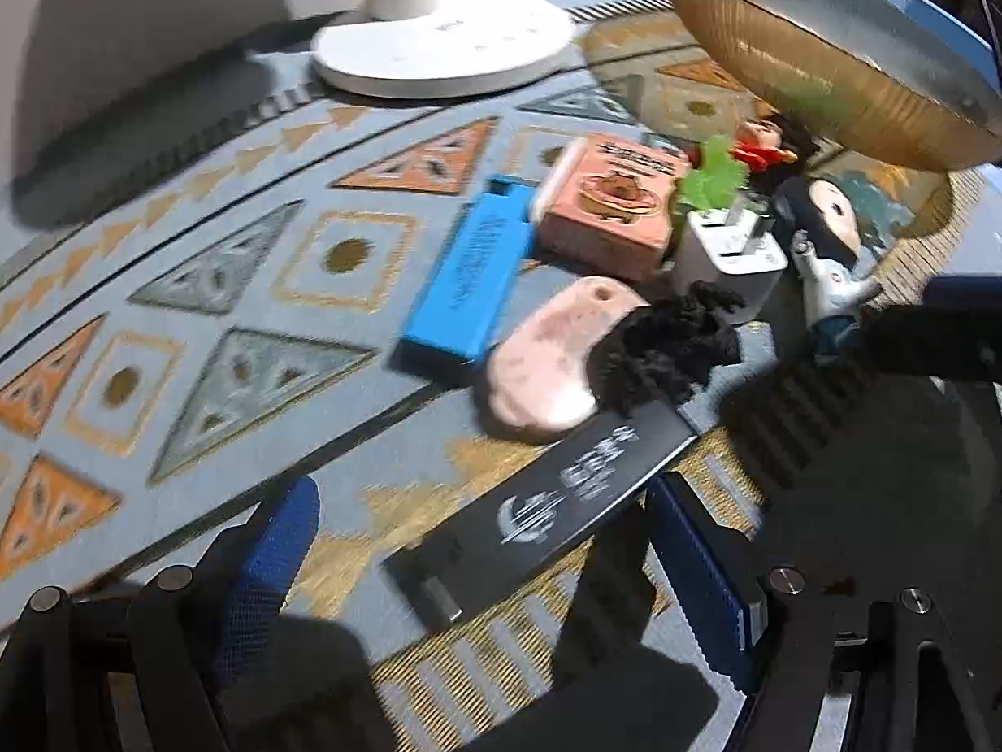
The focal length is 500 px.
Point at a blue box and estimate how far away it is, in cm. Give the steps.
Location: (457, 309)
Edges: (444, 256), (512, 285)
Size in the image = sqrt((512 - 444)^2 + (285 - 256)^2) = 74 px
True size ≈ 2.3 cm
Distance from the camera = focal length * true size / size in the image = 500 * 2.3 / 74 = 15.5 cm
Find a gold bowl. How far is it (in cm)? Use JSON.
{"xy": [814, 45], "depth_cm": 14.3}
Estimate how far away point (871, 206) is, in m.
0.164
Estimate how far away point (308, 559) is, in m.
0.118
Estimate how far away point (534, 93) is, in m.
0.233
